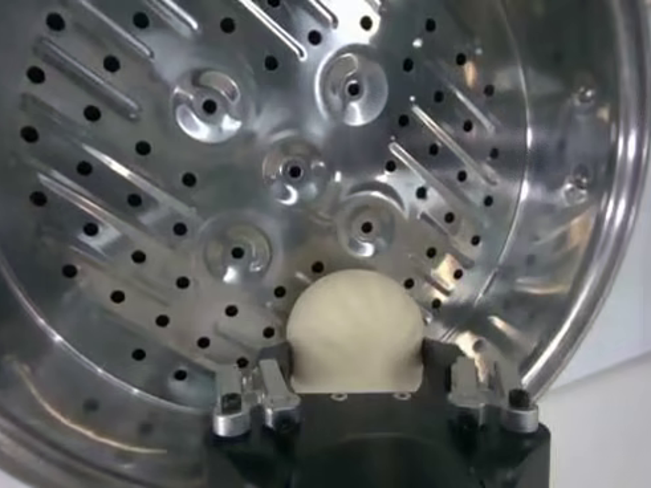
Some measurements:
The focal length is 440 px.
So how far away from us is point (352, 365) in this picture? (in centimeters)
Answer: Around 22.5 centimeters.
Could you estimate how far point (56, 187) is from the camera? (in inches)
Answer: Roughly 7.9 inches.
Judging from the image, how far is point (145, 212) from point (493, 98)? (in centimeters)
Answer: It's about 19.8 centimeters.
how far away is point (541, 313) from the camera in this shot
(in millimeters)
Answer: Around 231 millimeters.
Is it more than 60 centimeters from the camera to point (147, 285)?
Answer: no
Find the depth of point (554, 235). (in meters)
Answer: Approximately 0.237 meters.
